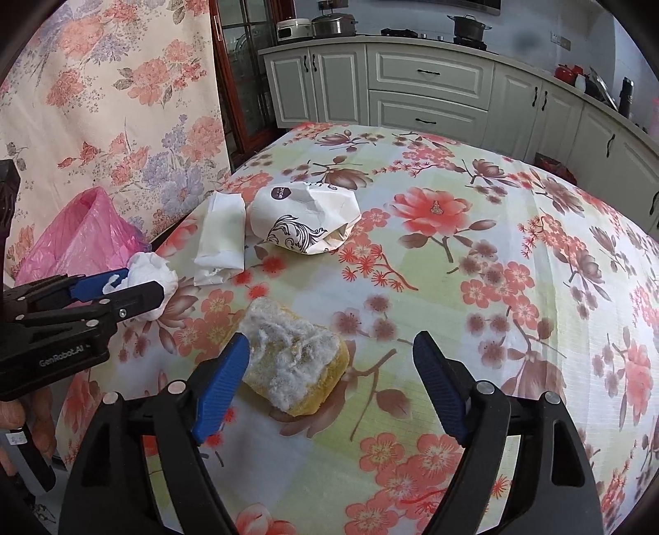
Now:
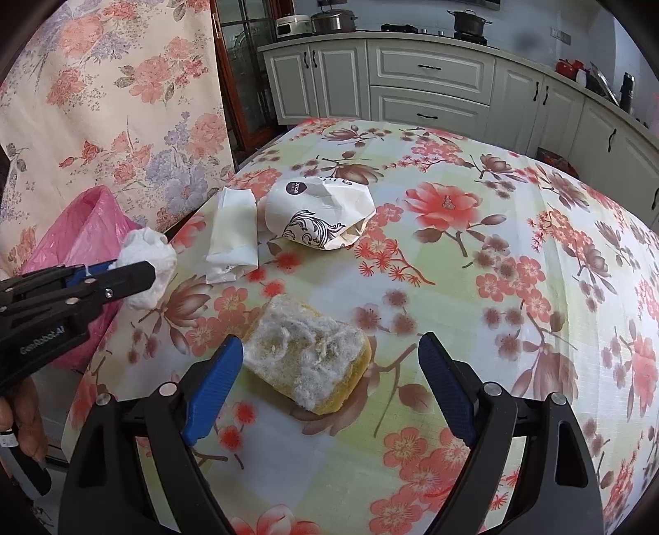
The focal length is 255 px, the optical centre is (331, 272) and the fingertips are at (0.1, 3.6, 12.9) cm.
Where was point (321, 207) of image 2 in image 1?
[304, 212]
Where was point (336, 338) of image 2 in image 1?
[312, 342]
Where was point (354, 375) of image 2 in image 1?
[329, 378]
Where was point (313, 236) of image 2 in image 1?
[295, 240]
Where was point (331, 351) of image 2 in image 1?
[307, 354]
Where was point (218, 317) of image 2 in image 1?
[204, 319]
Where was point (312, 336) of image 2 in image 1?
[289, 339]
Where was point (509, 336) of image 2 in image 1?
[493, 343]
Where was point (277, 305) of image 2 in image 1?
[257, 308]
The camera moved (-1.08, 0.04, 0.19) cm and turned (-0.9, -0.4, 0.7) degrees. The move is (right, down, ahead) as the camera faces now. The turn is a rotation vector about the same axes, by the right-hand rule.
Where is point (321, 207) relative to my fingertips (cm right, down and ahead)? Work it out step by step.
Same point in image 1: (304, 212)
Lens distortion: small
With the camera's turn undone = (304, 212) rotated by (0.9, 0.4, -0.7) degrees = (305, 208)
Parallax in x = 305 − 321 = -16 px
Pixels from centre = 305 − 331 = -26 px
Depth = (focal length × move right − pixels from centre × move ahead) / parallax = (255 × (-1.08) − (-26) × 0.19) / (-16) = (-275.4 − (-4.94)) / (-16) = -270.46 / (-16) = 16.9 cm
Right of the camera = (x − centre x) × depth / focal length = (321 − 331) × 16.9 / 255 = -0.7 cm
Down from the camera = (y − centre y) × depth / focal length = (207 − 272) × 16.9 / 255 = -4.3 cm
Offset = (right, down, depth) − fingertips = (-0.7, -4.3, 16.9) − (0.1, 3.6, 12.9) = (-0.8, -7.9, 4.0) cm
Between the fingers? no
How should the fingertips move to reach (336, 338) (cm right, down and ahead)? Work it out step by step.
Same point in image 1: (312, 342)
Lens distortion: small
With the camera's turn undone = (312, 342) rotated by (0.9, 0.4, -0.7) degrees = (315, 338)
Parallax in x = 315 − 336 = -21 px
Pixels from centre = 315 − 331 = -16 px
Depth = (focal length × move right − pixels from centre × move ahead) / parallax = (255 × (-1.08) − (-16) × 0.19) / (-21) = (-275.4 − (-3.04)) / (-21) = -272.36 / (-21) = 13.0 cm
Right of the camera = (x − centre x) × depth / focal length = (336 − 331) × 13.0 / 255 = 0.3 cm
Down from the camera = (y − centre y) × depth / focal length = (338 − 272) × 13.0 / 255 = 3.4 cm
Offset = (right, down, depth) − fingertips = (0.3, 3.4, 13.0) − (0.1, 3.6, 12.9) = (0.2, -0.2, 0.1) cm
Between the fingers? yes
